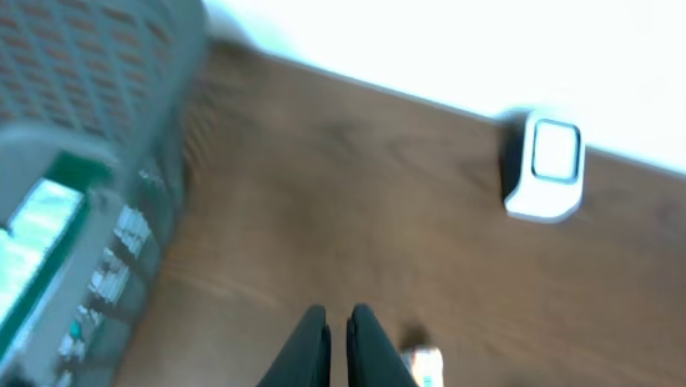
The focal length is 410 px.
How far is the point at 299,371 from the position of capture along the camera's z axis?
0.208 ft

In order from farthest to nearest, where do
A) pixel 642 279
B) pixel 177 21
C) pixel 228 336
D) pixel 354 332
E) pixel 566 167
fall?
pixel 642 279 → pixel 566 167 → pixel 228 336 → pixel 177 21 → pixel 354 332

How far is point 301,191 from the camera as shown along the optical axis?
532 mm

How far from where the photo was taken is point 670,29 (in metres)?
0.454

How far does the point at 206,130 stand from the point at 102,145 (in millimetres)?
127

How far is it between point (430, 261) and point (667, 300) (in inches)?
14.05

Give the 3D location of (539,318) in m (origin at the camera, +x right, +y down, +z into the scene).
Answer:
(0.254, 0.162, 0.531)

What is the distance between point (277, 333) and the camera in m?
0.458

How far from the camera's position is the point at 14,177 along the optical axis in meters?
0.425

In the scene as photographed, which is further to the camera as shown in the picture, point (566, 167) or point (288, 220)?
point (566, 167)

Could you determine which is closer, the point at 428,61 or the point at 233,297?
the point at 233,297

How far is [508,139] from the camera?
0.638 m

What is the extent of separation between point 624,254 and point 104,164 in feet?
2.327

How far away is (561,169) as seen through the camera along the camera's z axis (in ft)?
1.807

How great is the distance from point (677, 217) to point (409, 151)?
449 mm

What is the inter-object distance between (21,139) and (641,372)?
0.805 m

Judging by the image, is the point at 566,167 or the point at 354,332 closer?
the point at 354,332

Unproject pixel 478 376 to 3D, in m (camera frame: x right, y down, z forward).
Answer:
(0.160, 0.216, 0.486)

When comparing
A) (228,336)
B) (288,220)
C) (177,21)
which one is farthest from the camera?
(288,220)

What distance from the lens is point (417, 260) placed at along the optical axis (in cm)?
52.8

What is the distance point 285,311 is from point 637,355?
18.34 inches

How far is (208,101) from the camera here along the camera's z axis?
556mm

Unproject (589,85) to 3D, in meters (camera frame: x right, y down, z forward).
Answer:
(0.336, -0.147, 0.550)
